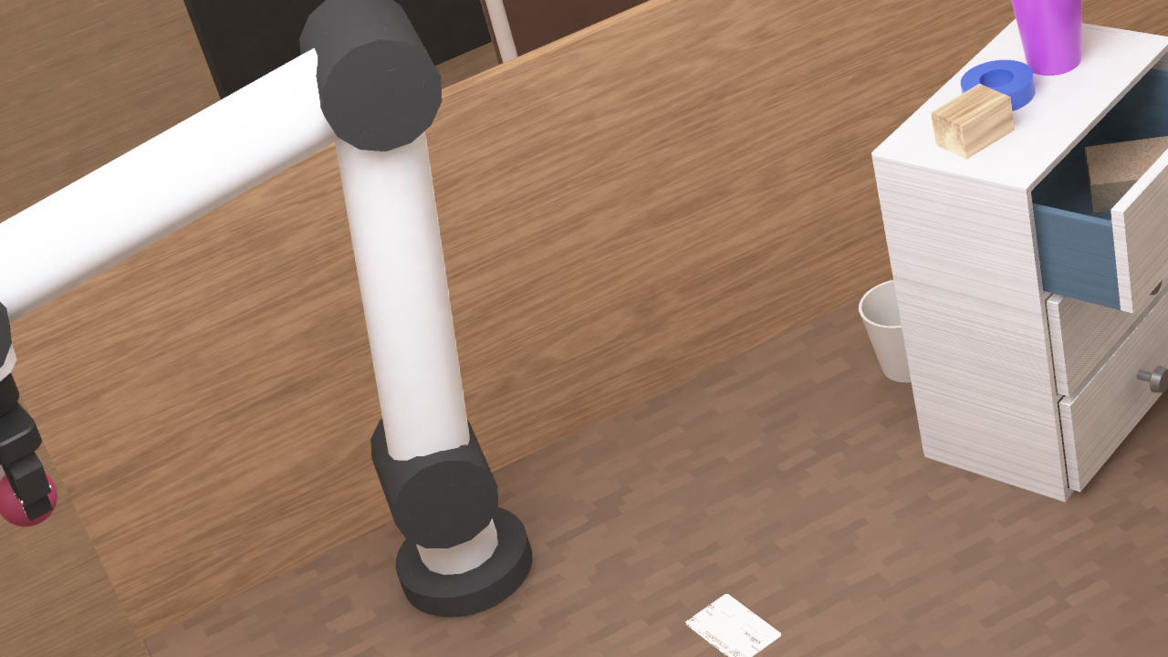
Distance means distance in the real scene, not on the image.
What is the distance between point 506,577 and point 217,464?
50.7cm

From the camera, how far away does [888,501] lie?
2.114m

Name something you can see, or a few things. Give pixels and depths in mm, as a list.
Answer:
- card (733, 628): 2017 mm

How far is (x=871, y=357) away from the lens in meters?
2.309

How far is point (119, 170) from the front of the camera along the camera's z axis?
181.6 cm

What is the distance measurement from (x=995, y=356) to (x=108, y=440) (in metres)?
1.016

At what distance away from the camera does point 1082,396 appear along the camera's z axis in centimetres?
200.1

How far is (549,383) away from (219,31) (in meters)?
2.334

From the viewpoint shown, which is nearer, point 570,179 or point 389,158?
point 389,158

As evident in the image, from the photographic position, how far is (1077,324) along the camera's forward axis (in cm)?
195.7

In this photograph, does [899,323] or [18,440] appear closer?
[18,440]

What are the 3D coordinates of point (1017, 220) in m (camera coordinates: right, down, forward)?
(0.387, -0.097, 1.874)

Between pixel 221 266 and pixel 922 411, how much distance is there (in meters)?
0.796

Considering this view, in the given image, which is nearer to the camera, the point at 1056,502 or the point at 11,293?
the point at 11,293

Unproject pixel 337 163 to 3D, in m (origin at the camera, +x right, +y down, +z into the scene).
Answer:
(-0.276, -0.184, 2.350)

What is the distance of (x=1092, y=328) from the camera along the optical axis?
1.983 m

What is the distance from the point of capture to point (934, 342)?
2042 millimetres

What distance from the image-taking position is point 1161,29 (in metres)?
2.773
